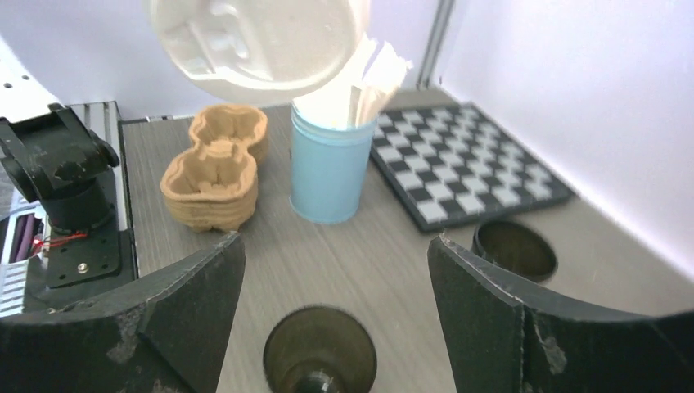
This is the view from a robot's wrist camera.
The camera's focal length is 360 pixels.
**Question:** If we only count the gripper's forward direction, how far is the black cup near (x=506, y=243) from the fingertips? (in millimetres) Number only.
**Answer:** 150

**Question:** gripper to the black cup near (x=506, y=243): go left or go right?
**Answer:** right

